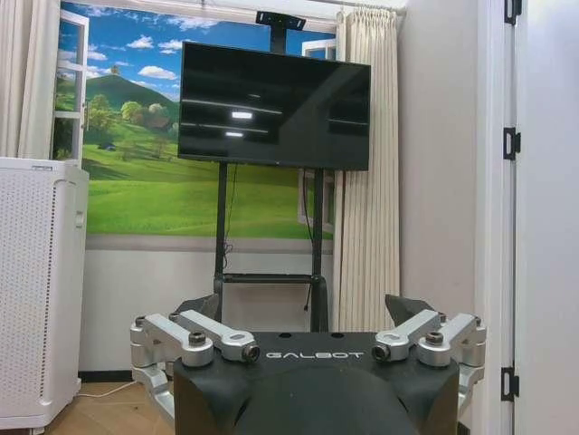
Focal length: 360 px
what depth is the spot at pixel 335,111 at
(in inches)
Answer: 71.2
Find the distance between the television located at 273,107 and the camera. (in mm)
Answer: 1749
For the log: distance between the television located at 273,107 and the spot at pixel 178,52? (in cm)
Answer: 67.3
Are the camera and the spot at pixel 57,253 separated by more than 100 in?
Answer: No.
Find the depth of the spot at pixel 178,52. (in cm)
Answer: 193.9
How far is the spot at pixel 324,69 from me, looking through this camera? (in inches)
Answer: 70.6
